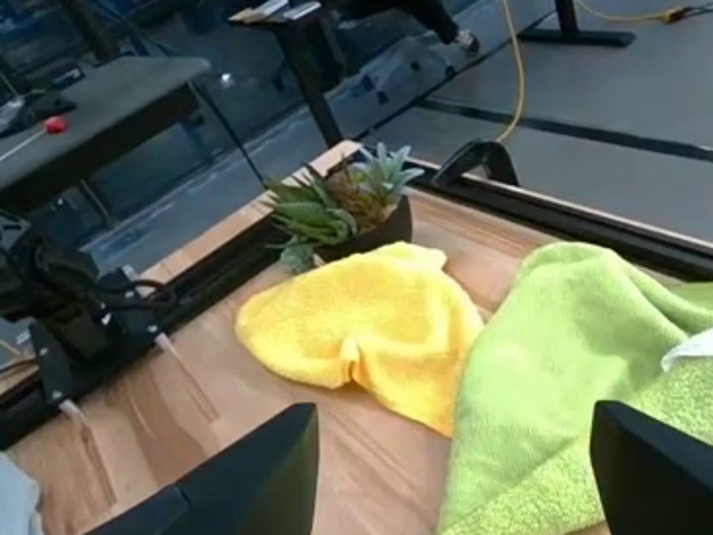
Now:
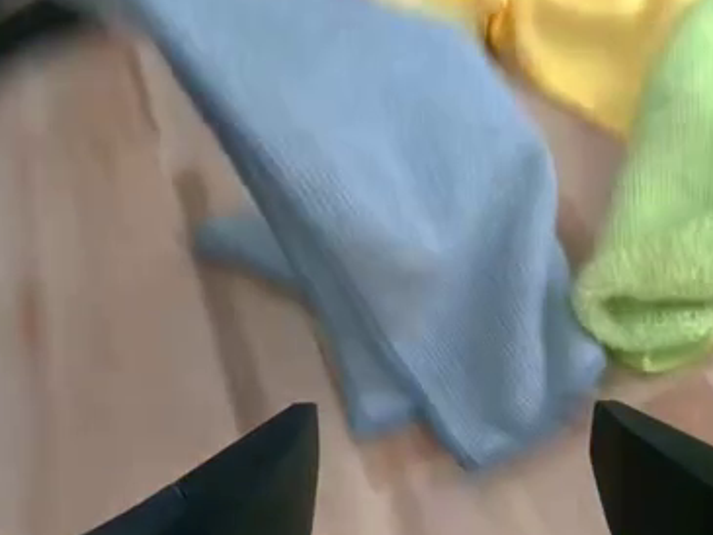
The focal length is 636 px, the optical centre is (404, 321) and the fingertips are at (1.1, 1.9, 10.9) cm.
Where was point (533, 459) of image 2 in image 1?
out of view
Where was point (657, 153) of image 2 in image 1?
[468, 449]
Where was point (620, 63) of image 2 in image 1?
[439, 387]
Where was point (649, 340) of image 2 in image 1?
out of view
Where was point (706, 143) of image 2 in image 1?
[497, 435]
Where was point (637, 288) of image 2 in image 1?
out of view
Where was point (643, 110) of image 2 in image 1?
[456, 418]
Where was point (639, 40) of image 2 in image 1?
[449, 370]
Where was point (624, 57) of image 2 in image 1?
[441, 382]
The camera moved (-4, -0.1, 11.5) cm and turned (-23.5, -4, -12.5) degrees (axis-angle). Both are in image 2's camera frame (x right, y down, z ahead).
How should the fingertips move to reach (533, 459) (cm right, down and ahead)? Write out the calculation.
Match in image 1: out of view, so can't triangulate
Depth ~ 22.6 cm
Right of the camera = (x - centre x) * depth / focal length = (533 - 404) * 22.6 / 636 = 4.6 cm
Down from the camera = (y - centre y) * depth / focal length = (459 - 321) * 22.6 / 636 = 4.9 cm
From the fingertips = (right, down, depth) - fingertips = (4.6, 4.9, 22.6) - (1.1, 1.9, 10.9) = (3.5, 3.0, 11.7) cm
If I closed now, would that point be between the fingertips? no
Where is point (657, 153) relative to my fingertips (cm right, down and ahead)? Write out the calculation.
Match in image 1: (468, 449)
Lens distortion: small
With the camera's turn undone = (468, 449) rotated by (23.5, 4, 12.5) degrees = (513, 202)
Disparity in x = 513 - 657 = -144 px
Pixels from centre = 513 - 404 = 109 px
Depth = (focal length * move right - pixels from centre * move ahead) / disparity = (636 * (-4) - 109 * 11.5) / (-144) = (-2544 - 1253.5) / (-144) = -3797.5 / (-144) = 26.4 cm
Right of the camera = (x - centre x) * depth / focal length = (657 - 404) * 26.4 / 636 = 10.5 cm
Down from the camera = (y - centre y) * depth / focal length = (153 - 321) * 26.4 / 636 = -7.0 cm
From the fingertips = (right, down, depth) - fingertips = (10.5, -7.0, 26.4) - (1.1, 1.9, 10.9) = (9.4, -8.9, 15.5) cm
If I closed now, would that point be between the fingertips? no
